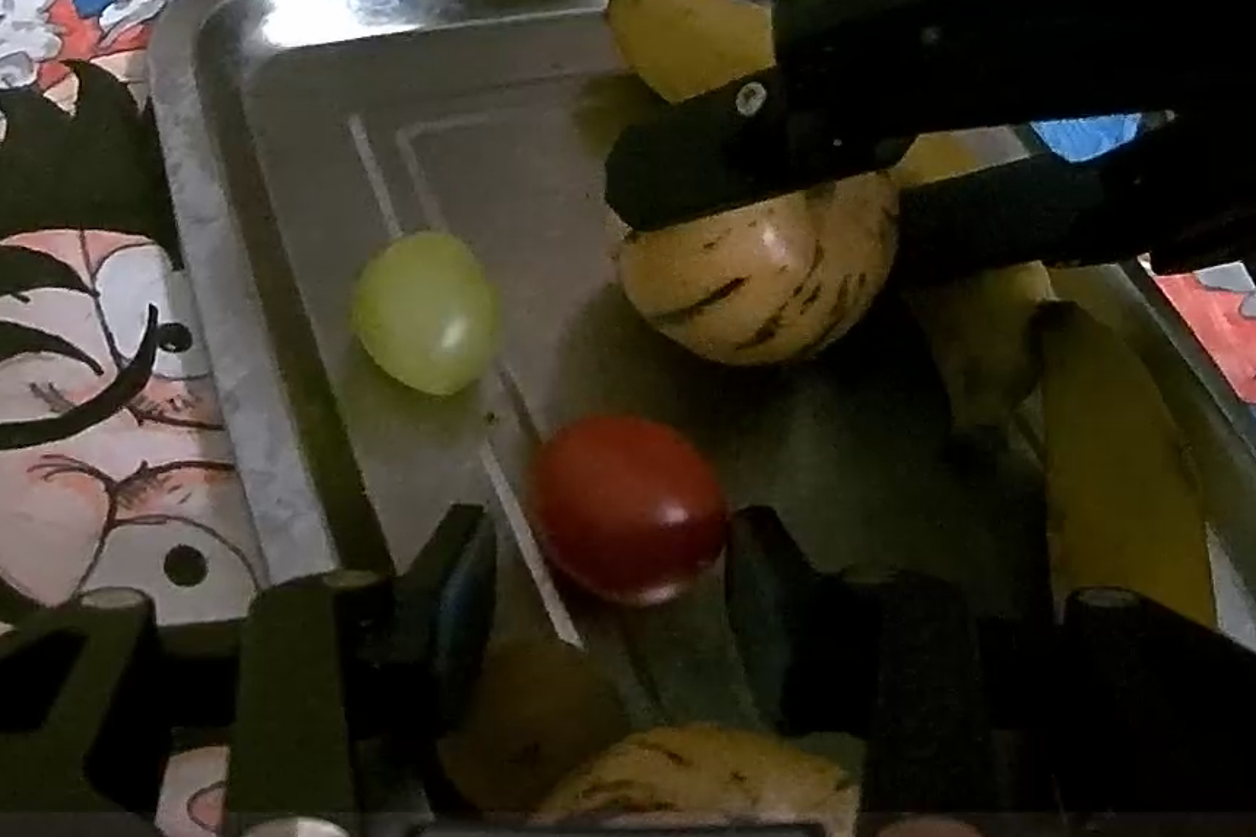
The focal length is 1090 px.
To keep the melon from colliding with the green grape at (x=424, y=311), which sideways direction in the image should it not be moved, right or left?
(a) left
(b) right
-> (a)
Explaining to a person looking back at the camera: is the green grape at (x=424, y=311) on their right or left relative to the melon?
(a) right
(b) left
-> (a)
Taking the top-left corner as the origin, which would have the maximum y pixel coordinate, the green grape at (x=424, y=311) or the red cherry tomato at (x=628, y=526)?
(a) the green grape
(b) the red cherry tomato
-> (b)
